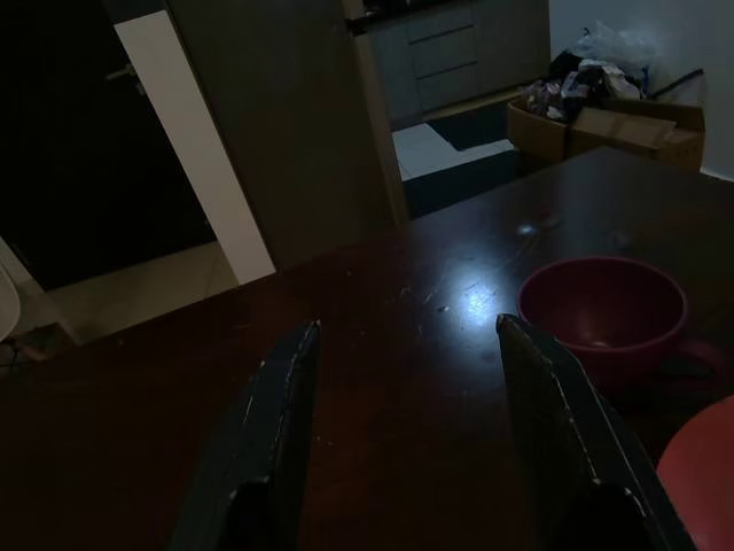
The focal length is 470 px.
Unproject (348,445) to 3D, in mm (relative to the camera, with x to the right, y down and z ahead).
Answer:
(-16, 109, 308)

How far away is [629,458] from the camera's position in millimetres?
69

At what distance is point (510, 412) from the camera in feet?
0.334

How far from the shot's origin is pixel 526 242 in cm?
46.3

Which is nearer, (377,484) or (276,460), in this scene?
(276,460)

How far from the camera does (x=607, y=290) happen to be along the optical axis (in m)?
0.313

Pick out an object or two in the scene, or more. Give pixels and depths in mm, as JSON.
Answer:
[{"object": "cup", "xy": [601, 311], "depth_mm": 317}]

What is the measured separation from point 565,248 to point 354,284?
0.203 meters

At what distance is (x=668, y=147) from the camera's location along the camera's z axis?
1.402 metres

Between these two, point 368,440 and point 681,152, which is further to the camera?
point 681,152

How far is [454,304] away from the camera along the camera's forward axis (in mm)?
409

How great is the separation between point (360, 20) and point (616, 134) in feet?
2.908

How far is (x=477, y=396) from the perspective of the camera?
1.042ft

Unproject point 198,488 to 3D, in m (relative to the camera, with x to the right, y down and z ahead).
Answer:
(-0.025, 0.030, 0.067)

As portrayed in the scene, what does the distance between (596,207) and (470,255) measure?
0.474 ft

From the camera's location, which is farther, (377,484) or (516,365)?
(377,484)

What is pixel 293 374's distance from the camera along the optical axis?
8.3cm
